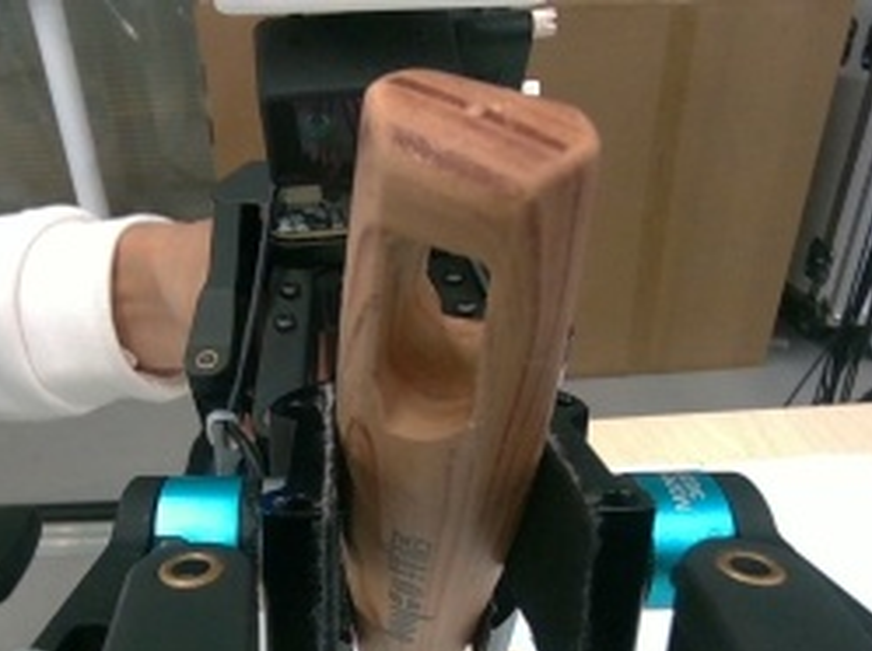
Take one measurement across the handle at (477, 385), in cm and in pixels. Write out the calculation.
Physical size ~ 2.4 cm
Edge pixels: (340, 368), (552, 395)
Size in pixels = sqrt((552 - 340)**2 + (395 - 368)**2) = 214 px
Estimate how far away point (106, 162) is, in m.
2.421
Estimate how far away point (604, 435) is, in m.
0.637
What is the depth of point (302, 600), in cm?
8.1
